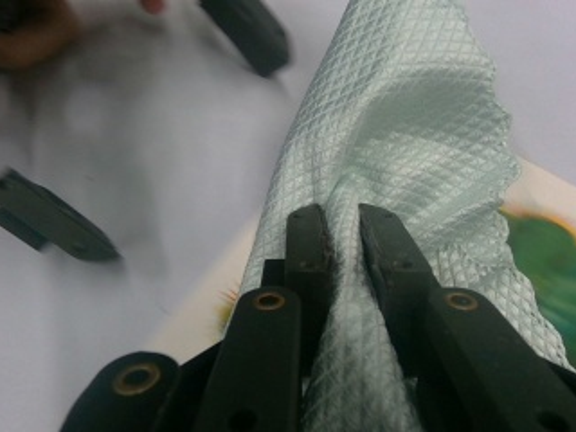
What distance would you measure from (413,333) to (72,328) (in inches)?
4.48

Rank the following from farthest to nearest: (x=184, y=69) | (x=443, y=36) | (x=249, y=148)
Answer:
(x=184, y=69), (x=249, y=148), (x=443, y=36)

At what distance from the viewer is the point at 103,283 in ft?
0.45

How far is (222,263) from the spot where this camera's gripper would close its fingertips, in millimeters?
45

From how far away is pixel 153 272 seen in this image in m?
0.14

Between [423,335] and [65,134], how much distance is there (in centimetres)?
16.7

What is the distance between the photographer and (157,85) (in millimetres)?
176

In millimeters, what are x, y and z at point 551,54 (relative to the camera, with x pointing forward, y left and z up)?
(157, -110, 67)

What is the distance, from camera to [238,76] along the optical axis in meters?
0.17

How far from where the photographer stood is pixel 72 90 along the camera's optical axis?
0.593 feet

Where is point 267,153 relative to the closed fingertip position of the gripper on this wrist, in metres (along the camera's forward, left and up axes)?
(0.041, 0.022, 0.031)

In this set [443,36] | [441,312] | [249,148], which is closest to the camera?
[441,312]

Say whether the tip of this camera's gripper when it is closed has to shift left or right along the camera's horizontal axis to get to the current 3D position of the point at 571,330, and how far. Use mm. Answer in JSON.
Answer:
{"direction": "right", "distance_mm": 60}

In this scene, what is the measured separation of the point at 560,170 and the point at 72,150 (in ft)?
0.62

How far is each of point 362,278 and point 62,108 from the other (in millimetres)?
163

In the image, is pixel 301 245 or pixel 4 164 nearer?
pixel 301 245

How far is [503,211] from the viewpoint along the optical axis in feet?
0.42

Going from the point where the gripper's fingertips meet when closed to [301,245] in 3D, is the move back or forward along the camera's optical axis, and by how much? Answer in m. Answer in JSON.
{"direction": "back", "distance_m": 0.034}

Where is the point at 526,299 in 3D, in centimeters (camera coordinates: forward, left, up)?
(9.2, -5.8, -2.0)

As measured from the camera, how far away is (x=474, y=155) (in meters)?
0.10

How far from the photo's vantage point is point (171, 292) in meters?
0.13

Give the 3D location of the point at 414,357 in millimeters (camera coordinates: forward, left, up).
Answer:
(69, -23, -25)

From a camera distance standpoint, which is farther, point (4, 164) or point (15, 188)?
point (4, 164)

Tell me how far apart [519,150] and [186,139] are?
12.8 cm

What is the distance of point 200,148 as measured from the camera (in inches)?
6.23

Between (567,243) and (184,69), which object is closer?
(567,243)

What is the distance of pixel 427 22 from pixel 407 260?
2.43 inches
